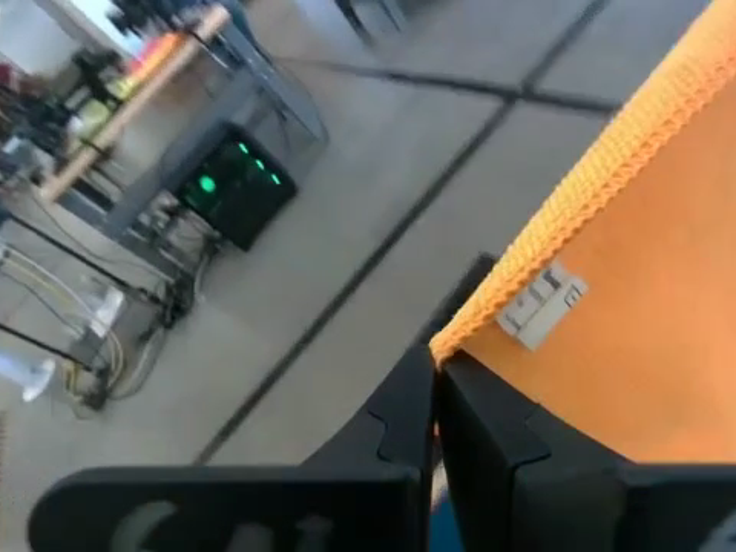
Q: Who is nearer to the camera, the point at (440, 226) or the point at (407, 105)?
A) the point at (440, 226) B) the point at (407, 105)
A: A
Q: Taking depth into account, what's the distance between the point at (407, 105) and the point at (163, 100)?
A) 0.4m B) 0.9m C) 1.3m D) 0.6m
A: C
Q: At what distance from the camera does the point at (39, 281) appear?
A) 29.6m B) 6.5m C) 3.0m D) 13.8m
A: C
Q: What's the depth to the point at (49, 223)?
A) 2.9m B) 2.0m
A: A
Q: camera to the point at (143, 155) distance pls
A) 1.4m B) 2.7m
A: B
